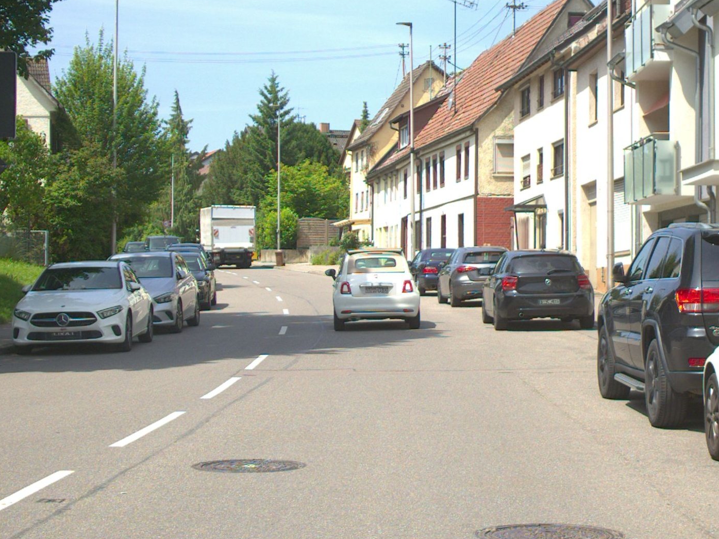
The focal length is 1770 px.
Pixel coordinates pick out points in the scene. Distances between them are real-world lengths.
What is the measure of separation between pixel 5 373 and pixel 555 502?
528 inches

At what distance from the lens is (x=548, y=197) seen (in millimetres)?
56650

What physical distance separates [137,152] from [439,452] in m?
47.0

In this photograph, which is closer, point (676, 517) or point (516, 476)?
point (676, 517)

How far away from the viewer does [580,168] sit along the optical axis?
51.4 meters

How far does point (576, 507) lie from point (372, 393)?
8623 millimetres

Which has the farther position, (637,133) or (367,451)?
(637,133)

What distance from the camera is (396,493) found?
11.4 m

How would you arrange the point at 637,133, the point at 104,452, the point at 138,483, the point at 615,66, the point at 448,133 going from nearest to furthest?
the point at 138,483, the point at 104,452, the point at 637,133, the point at 615,66, the point at 448,133

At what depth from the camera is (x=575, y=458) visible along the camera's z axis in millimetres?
13352

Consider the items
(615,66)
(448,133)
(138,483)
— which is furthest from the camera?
(448,133)

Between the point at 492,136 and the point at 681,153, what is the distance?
83.2ft

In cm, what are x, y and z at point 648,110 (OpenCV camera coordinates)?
(688, -377, 4195)

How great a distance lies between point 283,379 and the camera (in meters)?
21.7

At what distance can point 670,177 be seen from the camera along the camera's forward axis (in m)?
36.0

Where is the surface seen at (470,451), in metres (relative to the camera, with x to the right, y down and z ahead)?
(0.88, 1.42, 13.86)

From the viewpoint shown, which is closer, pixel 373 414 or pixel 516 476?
pixel 516 476

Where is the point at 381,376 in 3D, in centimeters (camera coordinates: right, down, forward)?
(27, 132, 2188)

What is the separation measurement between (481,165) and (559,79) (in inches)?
343

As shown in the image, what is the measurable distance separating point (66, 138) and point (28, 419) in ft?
140

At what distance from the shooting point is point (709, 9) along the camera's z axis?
3270 cm

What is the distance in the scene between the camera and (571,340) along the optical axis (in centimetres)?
2919

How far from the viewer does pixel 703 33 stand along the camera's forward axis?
35559 mm
